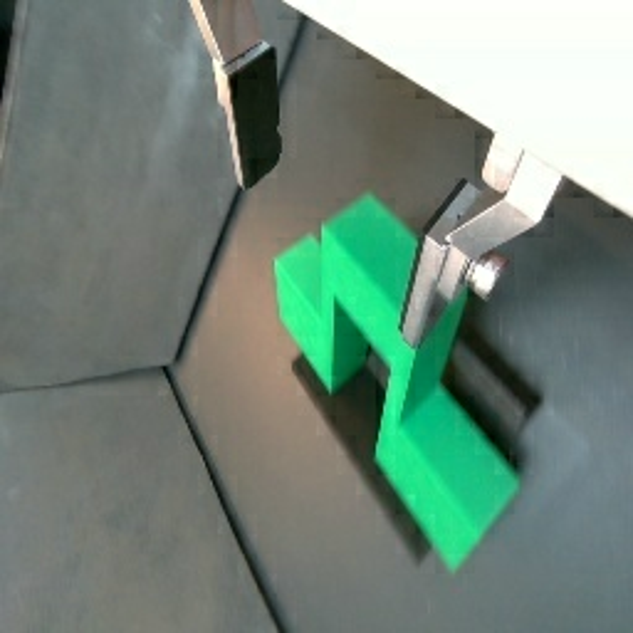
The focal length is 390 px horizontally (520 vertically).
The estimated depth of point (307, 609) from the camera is 294 millimetres.
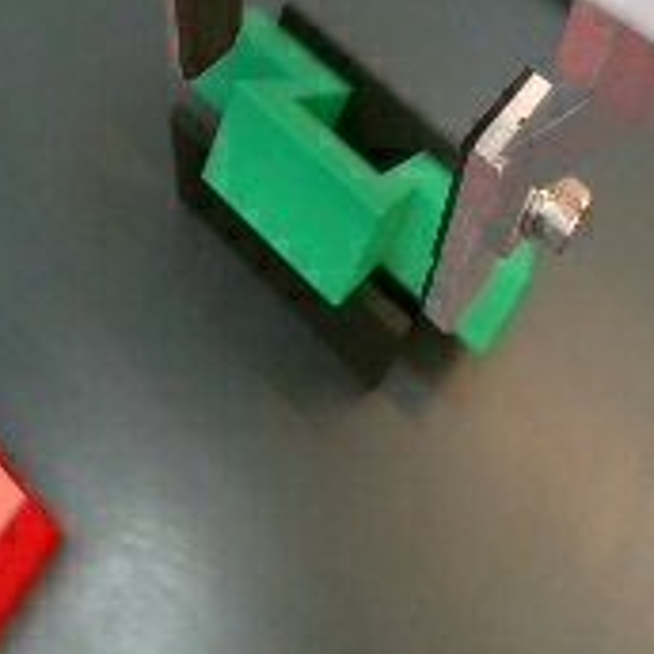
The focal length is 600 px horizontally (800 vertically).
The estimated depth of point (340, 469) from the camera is 261 millimetres.
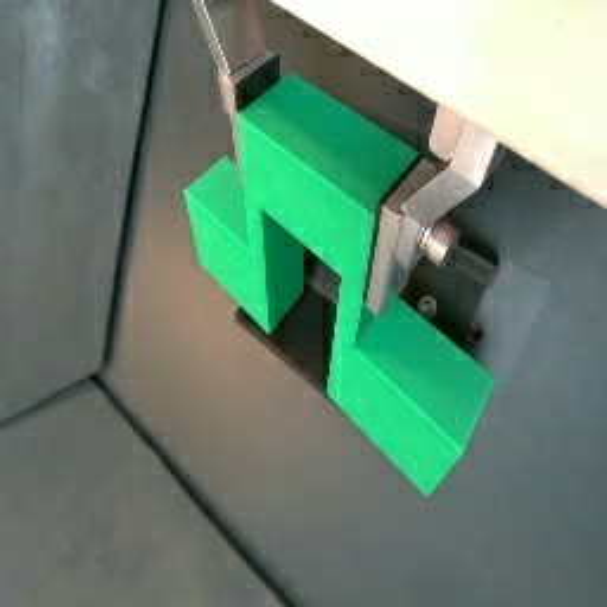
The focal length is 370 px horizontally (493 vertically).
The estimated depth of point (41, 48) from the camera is 262 millimetres.
